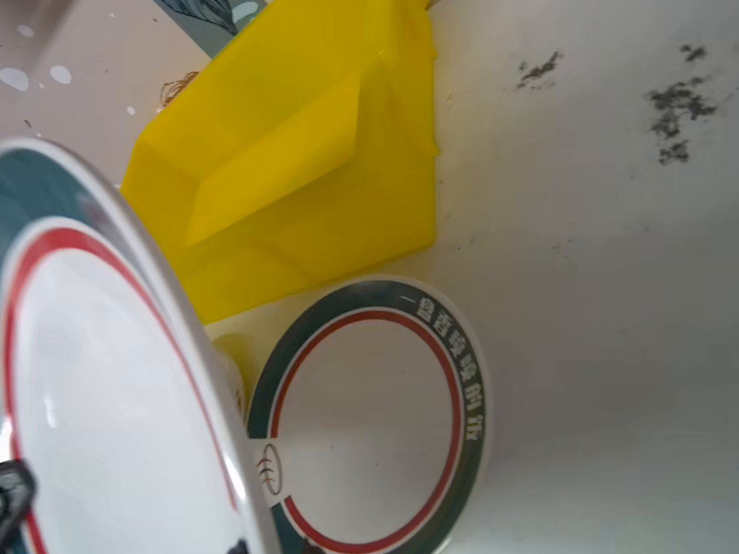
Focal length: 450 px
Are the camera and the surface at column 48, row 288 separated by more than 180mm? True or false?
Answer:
False
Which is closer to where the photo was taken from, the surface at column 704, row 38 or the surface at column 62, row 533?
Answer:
The surface at column 62, row 533
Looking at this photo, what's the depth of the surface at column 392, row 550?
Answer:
239mm
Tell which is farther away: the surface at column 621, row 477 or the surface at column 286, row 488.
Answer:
The surface at column 286, row 488
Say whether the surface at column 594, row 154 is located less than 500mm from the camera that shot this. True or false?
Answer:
True
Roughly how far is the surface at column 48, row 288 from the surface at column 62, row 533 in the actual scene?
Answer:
97mm
